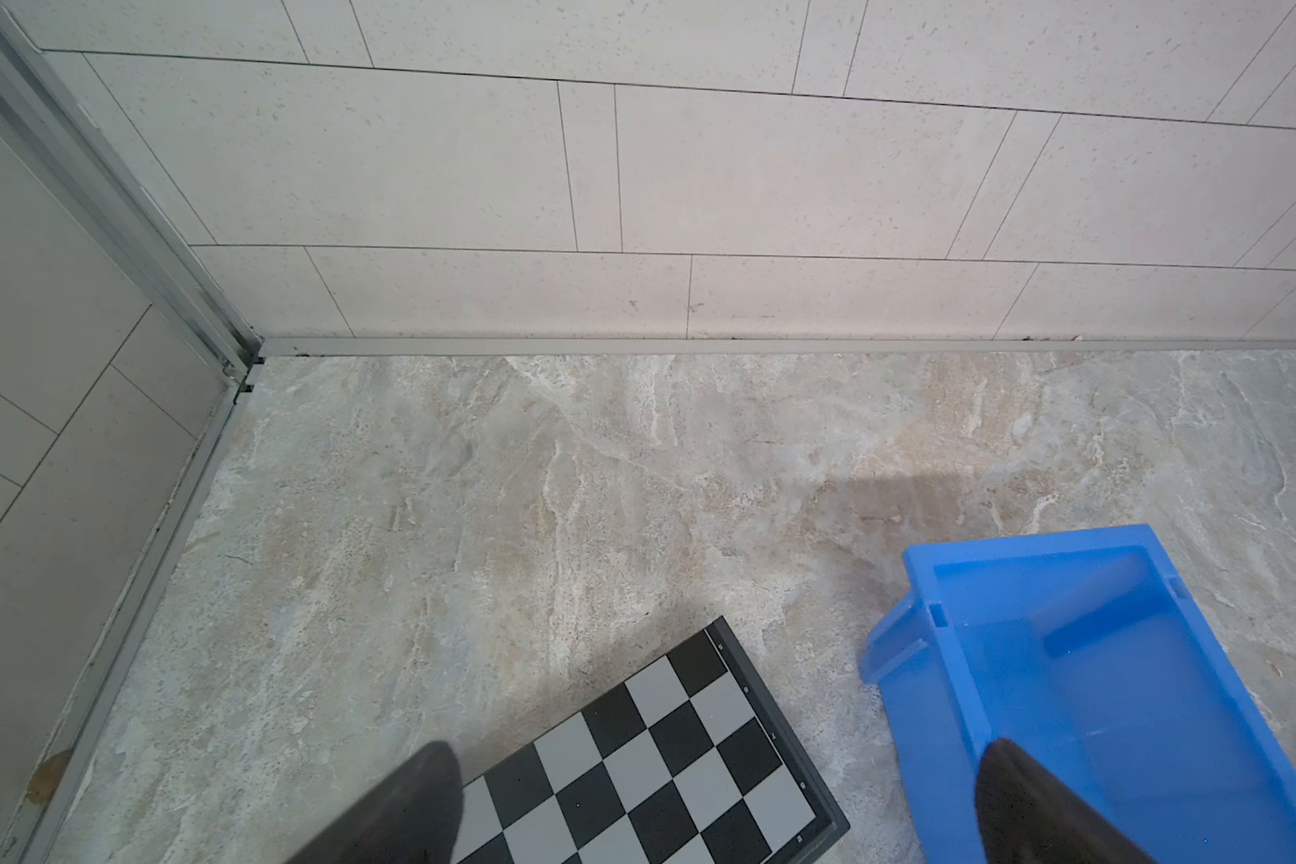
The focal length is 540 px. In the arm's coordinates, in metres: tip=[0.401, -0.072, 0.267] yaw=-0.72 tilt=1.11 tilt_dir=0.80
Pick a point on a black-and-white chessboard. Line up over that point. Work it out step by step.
Black-and-white chessboard: pixel (670, 804)
Going straight down, the gripper lands at: (683, 822)
Offset right in the image ≈ -0.007 m
Offset up in the image ≈ 0.008 m
Image right, in the arm's axes = (cos(yaw), sin(yaw)) = (cos(-0.72), sin(-0.72)) = (0.752, -0.659)
Image up, in the arm's axes = (-sin(yaw), cos(yaw)) = (0.659, 0.752)
Move = offset right × image right + offset up × image up = -0.007 × (0.752, -0.659) + 0.008 × (0.659, 0.752) = (0.000, 0.011) m
New position = tip + move = (0.401, -0.072) + (0.000, 0.011) = (0.401, -0.061) m
Length of the move = √(0.000² + 0.011²) = 0.011 m
Lined up to begin with (within 0.02 m)? 0.011 < 0.02, so yes
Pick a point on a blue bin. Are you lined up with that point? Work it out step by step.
Blue bin: pixel (1045, 641)
Going straight down, the gripper lands at: (683, 822)
Offset right in the image ≈ 0.247 m
Offset up in the image ≈ 0.101 m
Image right, in the arm's axes = (cos(yaw), sin(yaw)) = (cos(-0.72), sin(-0.72)) = (0.752, -0.659)
Image up, in the arm's axes = (-sin(yaw), cos(yaw)) = (0.659, 0.752)
Move = offset right × image right + offset up × image up = 0.247 × (0.752, -0.659) + 0.101 × (0.659, 0.752) = (0.252, -0.087) m
New position = tip + move = (0.401, -0.072) + (0.252, -0.087) = (0.653, -0.159) m
Length of the move = √(0.252² + (-0.087)²) = 0.267 m
Lined up (within 0.02 m)? 0.267 ≥ 0.02, so no
